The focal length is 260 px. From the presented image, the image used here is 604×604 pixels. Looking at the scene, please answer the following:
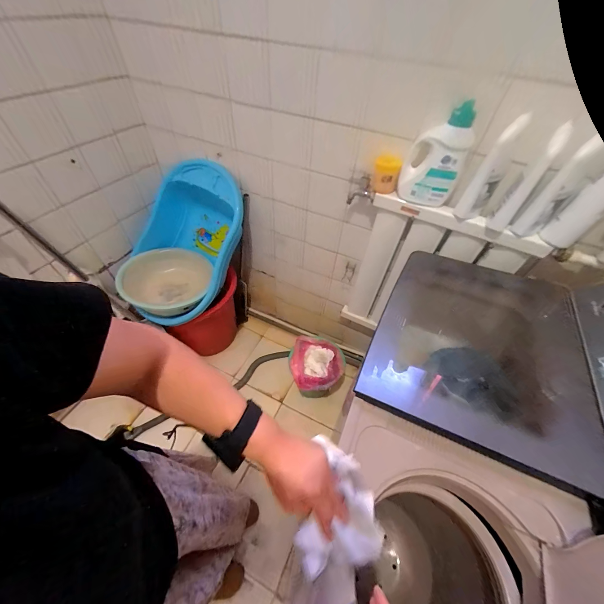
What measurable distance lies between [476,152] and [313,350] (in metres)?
0.996

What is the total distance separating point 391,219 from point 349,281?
387 mm

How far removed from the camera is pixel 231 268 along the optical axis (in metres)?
1.291

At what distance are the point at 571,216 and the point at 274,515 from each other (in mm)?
1470

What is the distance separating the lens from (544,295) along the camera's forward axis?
74.3cm

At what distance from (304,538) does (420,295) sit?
78.3 cm

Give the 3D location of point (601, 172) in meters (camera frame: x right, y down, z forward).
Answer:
(0.660, -0.286, 0.577)

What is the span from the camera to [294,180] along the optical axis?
1044 millimetres

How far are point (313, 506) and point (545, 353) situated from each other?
796 millimetres

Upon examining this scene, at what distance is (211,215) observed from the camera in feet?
4.325

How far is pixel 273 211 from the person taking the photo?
114.2 centimetres

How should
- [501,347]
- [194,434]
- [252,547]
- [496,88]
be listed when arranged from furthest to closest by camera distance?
1. [194,434]
2. [252,547]
3. [501,347]
4. [496,88]

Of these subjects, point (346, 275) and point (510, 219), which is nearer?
point (510, 219)

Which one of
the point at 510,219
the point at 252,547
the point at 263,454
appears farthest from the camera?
the point at 252,547

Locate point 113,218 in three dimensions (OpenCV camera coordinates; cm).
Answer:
(-94.2, -41.8, 130.4)

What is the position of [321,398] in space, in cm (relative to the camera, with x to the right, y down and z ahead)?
(11.1, 55.2, 149.0)

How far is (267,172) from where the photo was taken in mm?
1038

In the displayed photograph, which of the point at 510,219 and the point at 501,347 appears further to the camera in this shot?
the point at 501,347

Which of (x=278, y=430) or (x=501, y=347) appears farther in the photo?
(x=501, y=347)

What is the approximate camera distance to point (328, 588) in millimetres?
366

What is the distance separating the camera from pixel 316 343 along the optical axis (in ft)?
4.490

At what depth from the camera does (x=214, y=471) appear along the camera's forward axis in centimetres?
119.1

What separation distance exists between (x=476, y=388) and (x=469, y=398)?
39 millimetres
